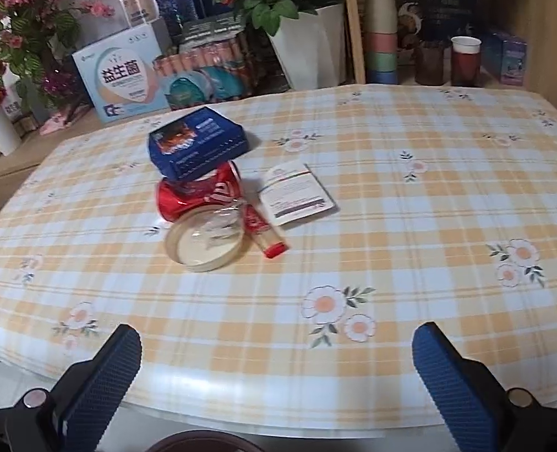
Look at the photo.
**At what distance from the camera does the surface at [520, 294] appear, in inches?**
It's about 9.9 inches away.

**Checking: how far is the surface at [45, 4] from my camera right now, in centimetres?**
Its depth is about 72.7 centimetres.

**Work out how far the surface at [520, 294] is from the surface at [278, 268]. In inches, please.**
I get 9.4 inches.

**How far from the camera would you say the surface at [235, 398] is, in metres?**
Approximately 0.246 metres.

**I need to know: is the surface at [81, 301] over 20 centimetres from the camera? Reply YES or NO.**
YES.

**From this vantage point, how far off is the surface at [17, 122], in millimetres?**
About 1075 millimetres from the camera.

